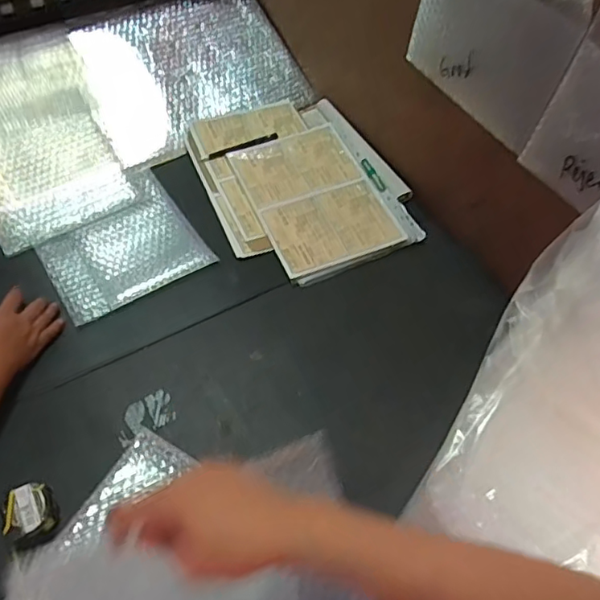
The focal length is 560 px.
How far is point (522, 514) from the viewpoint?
461 millimetres

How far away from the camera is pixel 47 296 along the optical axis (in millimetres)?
826

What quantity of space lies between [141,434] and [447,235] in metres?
0.558

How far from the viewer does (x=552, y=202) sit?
2.373ft

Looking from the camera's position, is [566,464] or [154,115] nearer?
[566,464]

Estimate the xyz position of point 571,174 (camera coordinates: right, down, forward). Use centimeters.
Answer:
(32.4, -14.9, 67.1)

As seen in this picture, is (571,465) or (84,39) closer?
(571,465)

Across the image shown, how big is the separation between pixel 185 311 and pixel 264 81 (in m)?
0.533

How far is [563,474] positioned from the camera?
0.484 m

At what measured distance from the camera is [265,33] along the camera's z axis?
1131 millimetres

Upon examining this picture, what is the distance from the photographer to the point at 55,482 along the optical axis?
68.9cm

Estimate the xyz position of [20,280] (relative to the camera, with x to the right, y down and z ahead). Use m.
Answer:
(-0.420, -0.030, 0.846)

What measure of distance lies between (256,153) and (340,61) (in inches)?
8.74

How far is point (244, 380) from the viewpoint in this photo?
0.771m

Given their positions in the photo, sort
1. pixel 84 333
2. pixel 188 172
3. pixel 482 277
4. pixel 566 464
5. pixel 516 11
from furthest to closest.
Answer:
pixel 188 172, pixel 482 277, pixel 84 333, pixel 516 11, pixel 566 464

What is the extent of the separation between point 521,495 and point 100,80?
94.2 centimetres

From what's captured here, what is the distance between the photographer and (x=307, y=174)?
99.3cm

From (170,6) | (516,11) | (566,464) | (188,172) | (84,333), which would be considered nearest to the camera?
(566,464)

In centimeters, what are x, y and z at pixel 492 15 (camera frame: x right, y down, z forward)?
(23.5, -34.6, 68.5)

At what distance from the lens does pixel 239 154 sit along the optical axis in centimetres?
101.6

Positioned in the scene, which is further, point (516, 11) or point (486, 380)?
point (516, 11)

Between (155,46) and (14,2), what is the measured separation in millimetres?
245

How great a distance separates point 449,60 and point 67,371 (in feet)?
2.217
